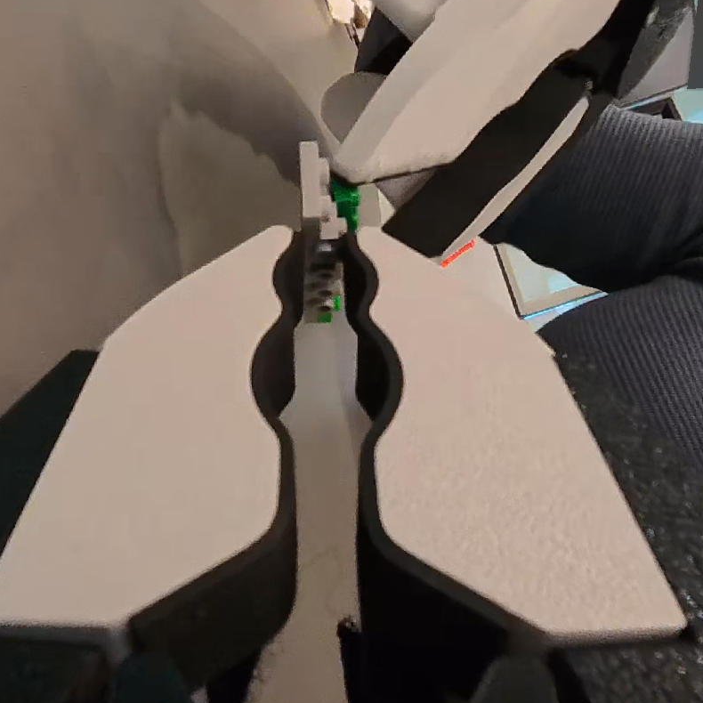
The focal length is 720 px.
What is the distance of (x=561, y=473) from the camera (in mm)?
81

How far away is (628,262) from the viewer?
1.411 feet

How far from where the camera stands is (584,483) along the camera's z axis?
3.14 inches

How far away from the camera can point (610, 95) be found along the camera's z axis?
208 millimetres

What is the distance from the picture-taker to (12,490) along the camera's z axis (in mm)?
76

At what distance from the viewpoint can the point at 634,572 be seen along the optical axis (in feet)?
0.23
